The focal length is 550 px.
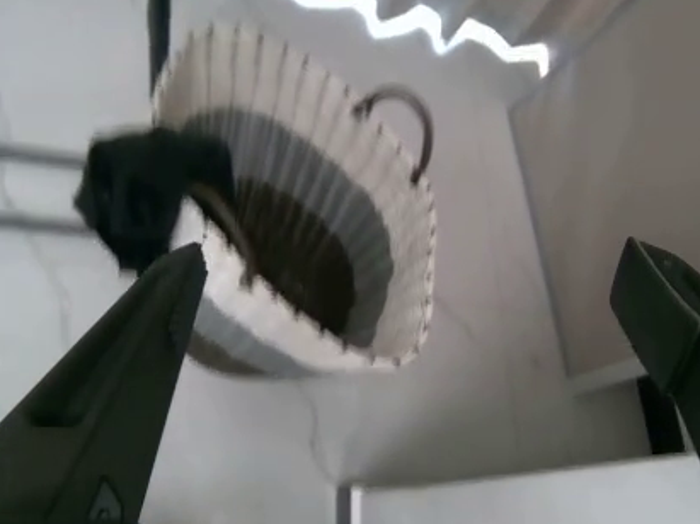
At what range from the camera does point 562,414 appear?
3.978 ft

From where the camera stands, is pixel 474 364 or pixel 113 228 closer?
pixel 113 228

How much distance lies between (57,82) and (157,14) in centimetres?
60.5

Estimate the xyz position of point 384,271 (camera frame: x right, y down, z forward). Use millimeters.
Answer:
(55, 16, 888)

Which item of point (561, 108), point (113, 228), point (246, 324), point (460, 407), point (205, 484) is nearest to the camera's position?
point (113, 228)

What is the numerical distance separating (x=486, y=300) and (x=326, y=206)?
48.4 centimetres

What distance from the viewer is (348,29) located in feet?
4.840

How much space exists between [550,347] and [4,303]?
3.668 feet

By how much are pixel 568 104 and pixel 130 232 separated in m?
1.143

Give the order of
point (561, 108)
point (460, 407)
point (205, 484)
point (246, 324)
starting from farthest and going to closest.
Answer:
1. point (561, 108)
2. point (460, 407)
3. point (205, 484)
4. point (246, 324)

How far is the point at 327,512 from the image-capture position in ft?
3.224

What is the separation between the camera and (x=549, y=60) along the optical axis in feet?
5.434

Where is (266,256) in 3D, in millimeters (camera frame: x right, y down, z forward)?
(-155, -10, 1036)

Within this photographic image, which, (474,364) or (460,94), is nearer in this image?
(474,364)

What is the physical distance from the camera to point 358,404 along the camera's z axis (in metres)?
1.075

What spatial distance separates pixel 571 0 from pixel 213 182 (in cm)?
132.7

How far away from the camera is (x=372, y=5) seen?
1.522 metres

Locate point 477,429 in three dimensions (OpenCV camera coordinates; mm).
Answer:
(267, 351, 1132)

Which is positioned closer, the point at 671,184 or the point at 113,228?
the point at 113,228

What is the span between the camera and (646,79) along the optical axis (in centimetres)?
116.0

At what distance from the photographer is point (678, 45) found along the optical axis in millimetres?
1101

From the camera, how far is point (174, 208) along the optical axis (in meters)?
0.615

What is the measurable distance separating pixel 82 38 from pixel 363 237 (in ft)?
2.563
